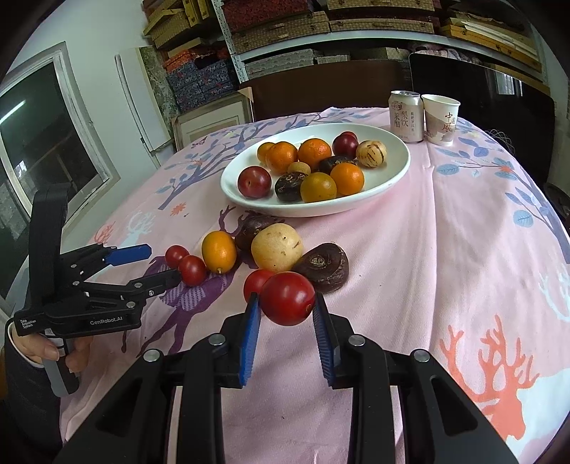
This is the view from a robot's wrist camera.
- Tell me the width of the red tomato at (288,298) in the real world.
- I'd say 28 mm.
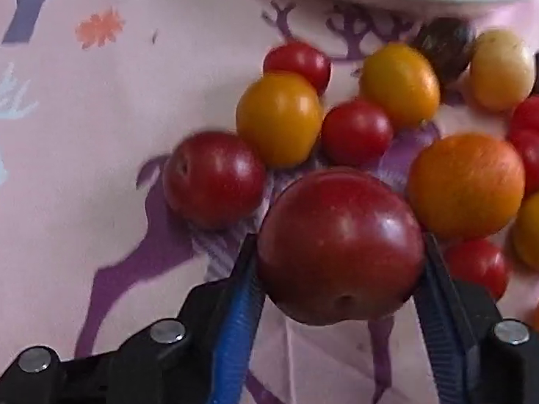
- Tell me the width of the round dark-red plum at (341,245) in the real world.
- I'd say 39 mm.
